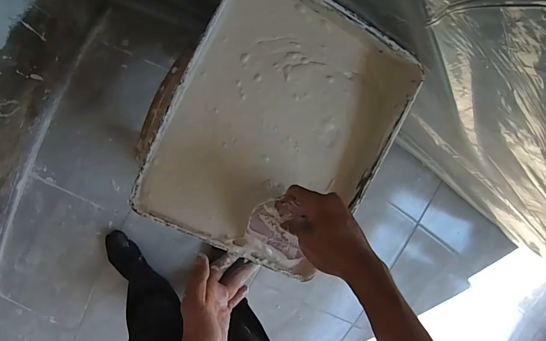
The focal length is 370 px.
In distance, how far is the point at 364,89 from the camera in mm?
521

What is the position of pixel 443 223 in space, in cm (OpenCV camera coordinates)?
(61.9, 15.8, 122.6)

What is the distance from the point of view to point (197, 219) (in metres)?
0.47

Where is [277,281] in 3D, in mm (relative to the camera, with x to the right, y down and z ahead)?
(17, 327, 1070)

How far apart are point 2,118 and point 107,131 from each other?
345 millimetres

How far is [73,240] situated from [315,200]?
78.3cm

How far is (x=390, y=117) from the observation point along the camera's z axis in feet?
1.76

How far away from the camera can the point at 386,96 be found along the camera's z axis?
533mm

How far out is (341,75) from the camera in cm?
50.5

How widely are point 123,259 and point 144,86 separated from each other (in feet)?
1.51

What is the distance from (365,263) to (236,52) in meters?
0.30

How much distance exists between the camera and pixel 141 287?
31.08 inches

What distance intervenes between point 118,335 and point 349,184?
858 mm

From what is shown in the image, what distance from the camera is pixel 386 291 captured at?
345 mm

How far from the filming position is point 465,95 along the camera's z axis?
474 millimetres

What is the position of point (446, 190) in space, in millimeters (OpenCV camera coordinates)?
(624, 43, 1227)

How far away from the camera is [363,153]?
0.53 m
